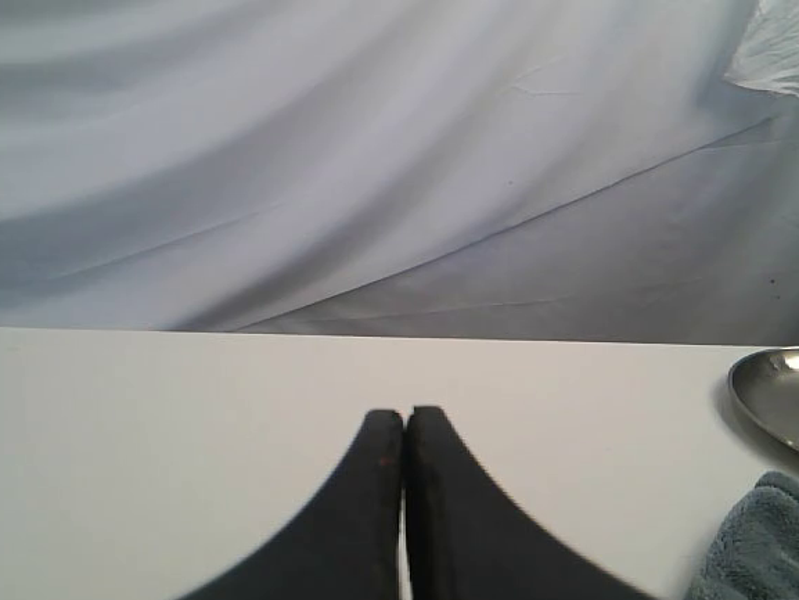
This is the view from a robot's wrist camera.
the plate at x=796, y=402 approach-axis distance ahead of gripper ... 28.0 centimeters.
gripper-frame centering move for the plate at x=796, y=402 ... Right: 24.6 centimeters, down: 13.8 centimeters.
